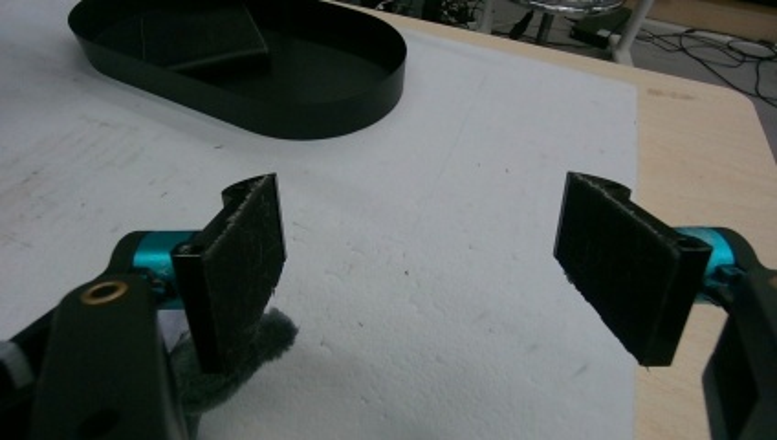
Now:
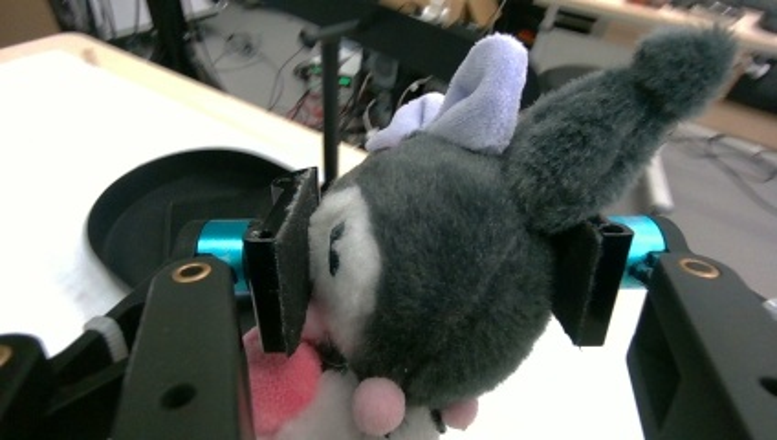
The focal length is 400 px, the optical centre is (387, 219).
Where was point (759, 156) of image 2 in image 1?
[729, 46]
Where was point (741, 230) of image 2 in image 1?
hidden
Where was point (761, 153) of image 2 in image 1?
[731, 42]
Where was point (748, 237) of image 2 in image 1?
hidden
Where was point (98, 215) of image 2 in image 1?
[78, 23]
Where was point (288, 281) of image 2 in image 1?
on the gripper
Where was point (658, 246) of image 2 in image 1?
on the gripper
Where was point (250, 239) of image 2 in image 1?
on the gripper
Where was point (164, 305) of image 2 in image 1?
on the gripper
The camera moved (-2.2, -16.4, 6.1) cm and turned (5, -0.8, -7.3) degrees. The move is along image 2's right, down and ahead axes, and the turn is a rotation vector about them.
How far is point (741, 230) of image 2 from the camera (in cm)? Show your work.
Same point in image 1: hidden, so can't triangulate
Estimated depth ≈ 150.2 cm
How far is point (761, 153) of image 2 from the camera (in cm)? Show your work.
Same point in image 1: (731, 42)
Lens distortion: small
With the camera's turn undone = (731, 42) rotated by (-5, 0.8, 7.3) degrees = (748, 124)
Parallax in y = 124 − 153 = -29 px
Pixels from centre = 124 − 219 = -95 px
Depth = (focal length × move down − pixels from centre × move ahead) / parallax = (400 × (-16.4) − (-95) × 6.1) / (-29) = (-6560 − (-579.5)) / (-29) = -5980.5 / (-29) = 206.2 cm
